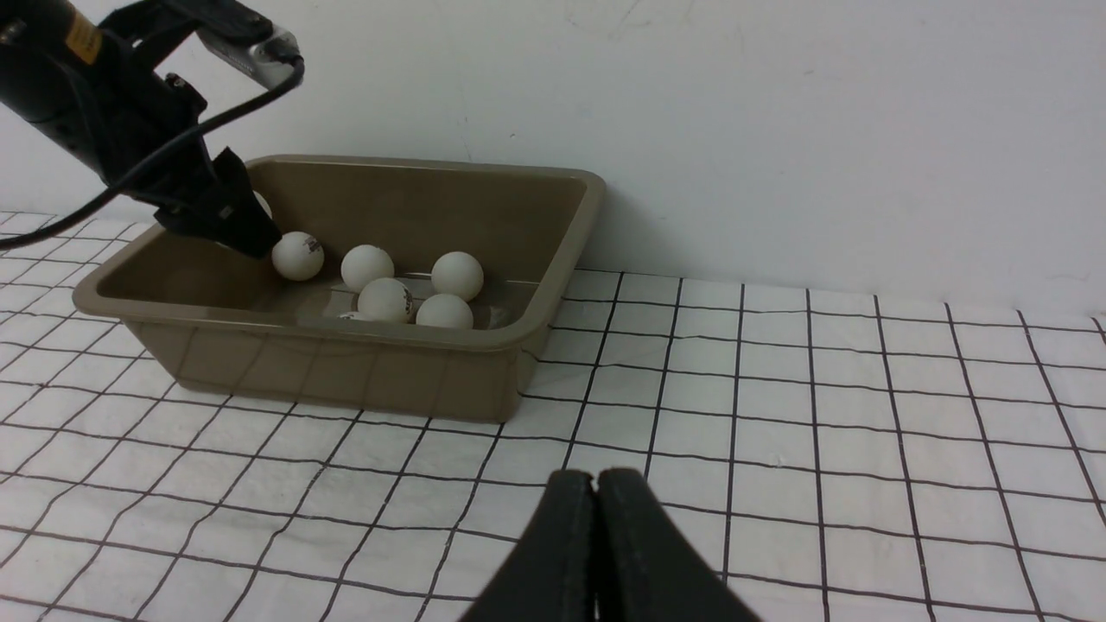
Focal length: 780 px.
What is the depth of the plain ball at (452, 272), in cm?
58.5
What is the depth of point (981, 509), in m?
0.42
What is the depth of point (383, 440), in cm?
49.3
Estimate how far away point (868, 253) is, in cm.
57.8
